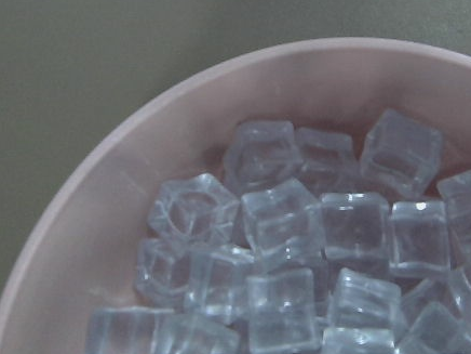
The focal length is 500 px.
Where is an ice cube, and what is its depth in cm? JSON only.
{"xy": [402, 152], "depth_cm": 18.3}
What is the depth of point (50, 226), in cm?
13.8
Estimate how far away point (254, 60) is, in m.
0.146
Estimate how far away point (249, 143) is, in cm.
18.4
